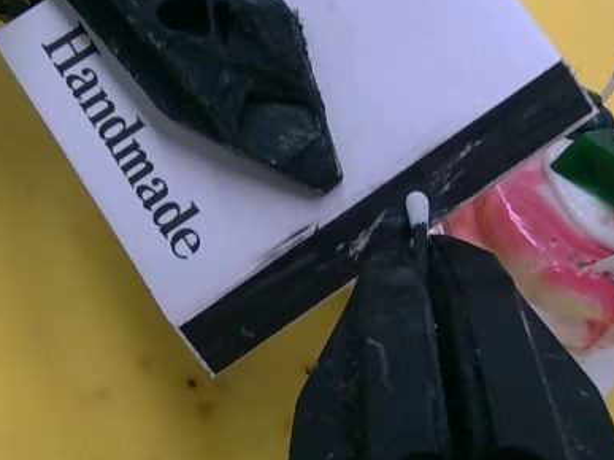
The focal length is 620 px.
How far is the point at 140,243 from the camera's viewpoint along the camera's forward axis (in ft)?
0.365

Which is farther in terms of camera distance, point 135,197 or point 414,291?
point 135,197

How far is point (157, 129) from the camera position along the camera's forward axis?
0.113 m

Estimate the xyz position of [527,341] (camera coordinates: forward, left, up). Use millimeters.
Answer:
(69, -25, -13)

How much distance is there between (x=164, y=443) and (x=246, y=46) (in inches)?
4.54

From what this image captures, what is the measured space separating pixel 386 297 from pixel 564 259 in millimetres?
119

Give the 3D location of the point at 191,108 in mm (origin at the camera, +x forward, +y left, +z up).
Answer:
(107, 19, 21)

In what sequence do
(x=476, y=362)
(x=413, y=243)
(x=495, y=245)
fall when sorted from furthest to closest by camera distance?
(x=495, y=245) > (x=413, y=243) > (x=476, y=362)

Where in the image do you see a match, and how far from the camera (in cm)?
(418, 208), 10.5 cm

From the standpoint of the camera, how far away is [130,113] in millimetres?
114

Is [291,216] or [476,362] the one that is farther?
[291,216]

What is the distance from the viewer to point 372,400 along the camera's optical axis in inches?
2.48

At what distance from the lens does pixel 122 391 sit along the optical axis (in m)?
0.175

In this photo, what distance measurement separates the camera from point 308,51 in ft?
0.361

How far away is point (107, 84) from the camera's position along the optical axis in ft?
0.377

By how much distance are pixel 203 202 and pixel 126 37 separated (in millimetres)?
31

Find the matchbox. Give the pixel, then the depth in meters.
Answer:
[387, 24], 0.111 meters

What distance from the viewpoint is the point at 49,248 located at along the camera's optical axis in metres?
0.184

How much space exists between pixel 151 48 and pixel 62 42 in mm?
22
